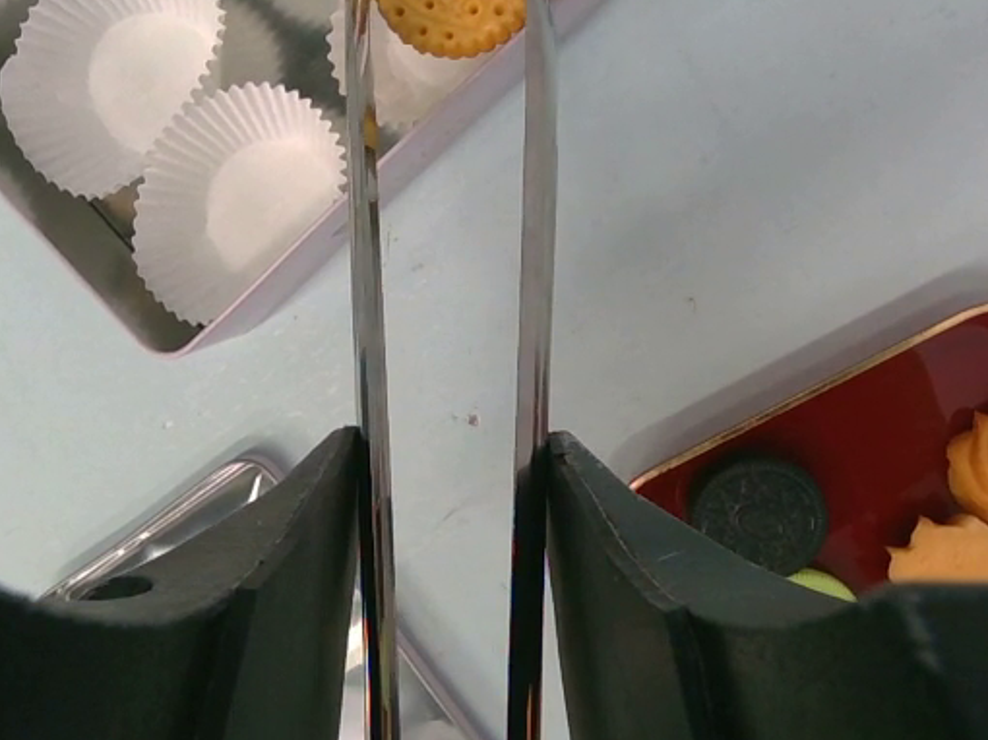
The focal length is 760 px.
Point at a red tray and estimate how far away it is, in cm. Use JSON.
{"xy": [868, 431], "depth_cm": 25.8}
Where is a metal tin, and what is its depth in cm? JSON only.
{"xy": [90, 233], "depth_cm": 24.4}
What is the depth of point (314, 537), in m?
0.098
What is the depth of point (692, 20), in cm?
24.6
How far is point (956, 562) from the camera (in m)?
0.250
